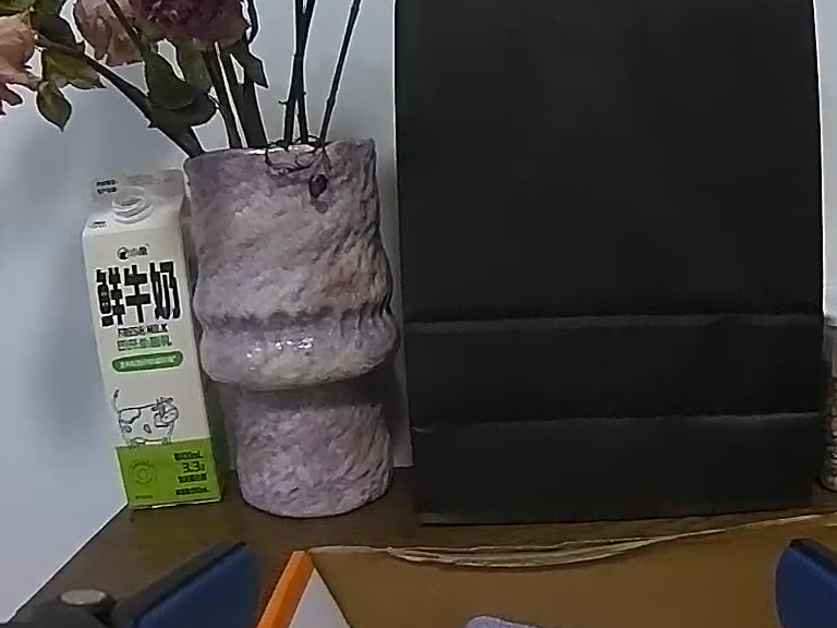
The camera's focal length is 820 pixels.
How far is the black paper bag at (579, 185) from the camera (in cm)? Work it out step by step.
Real size ~ 25.1 cm
Endpoints: (399, 191), (818, 178)
Size in pixels = sqrt((818 - 399)**2 + (191 - 178)**2) = 419 px
Distance = focal length * real size / size in pixels = 820 * 25.1 / 419 = 49.1 cm
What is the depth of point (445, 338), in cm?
49.4
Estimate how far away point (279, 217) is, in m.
0.467
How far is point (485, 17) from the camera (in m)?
0.459
